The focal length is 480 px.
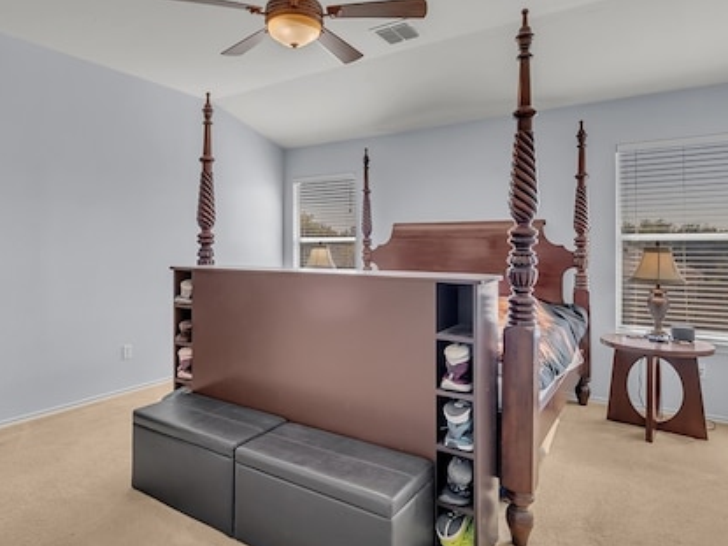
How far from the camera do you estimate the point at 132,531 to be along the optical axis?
2.14 metres

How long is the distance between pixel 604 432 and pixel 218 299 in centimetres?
282

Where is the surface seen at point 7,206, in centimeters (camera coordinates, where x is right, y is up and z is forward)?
(-255, 48, 324)

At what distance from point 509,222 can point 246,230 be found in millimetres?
2763

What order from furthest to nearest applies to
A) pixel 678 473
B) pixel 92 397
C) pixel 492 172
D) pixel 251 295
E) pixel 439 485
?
1. pixel 492 172
2. pixel 92 397
3. pixel 678 473
4. pixel 251 295
5. pixel 439 485

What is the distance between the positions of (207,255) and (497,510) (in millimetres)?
2143

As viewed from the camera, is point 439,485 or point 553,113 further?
point 553,113

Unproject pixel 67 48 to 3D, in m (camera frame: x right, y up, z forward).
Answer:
(-2.22, 1.68, 3.40)

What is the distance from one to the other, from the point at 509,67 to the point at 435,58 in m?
0.56

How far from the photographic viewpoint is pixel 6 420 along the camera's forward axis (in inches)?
128

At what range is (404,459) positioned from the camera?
201 cm

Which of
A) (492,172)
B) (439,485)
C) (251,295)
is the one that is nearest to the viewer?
(439,485)

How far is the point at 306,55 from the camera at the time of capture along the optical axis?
12.1 feet

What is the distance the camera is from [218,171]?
4904 millimetres

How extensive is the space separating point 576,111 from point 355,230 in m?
2.40

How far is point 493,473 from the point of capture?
2.12 m

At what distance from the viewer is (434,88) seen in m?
4.16

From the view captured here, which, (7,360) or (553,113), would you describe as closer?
(7,360)

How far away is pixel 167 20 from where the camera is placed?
10.00 feet

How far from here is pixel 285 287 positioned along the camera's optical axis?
241 centimetres

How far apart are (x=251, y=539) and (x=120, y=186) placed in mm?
3159

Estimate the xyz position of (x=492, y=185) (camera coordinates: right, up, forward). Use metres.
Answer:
(1.17, 0.82, 4.61)

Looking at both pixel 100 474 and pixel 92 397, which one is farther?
pixel 92 397
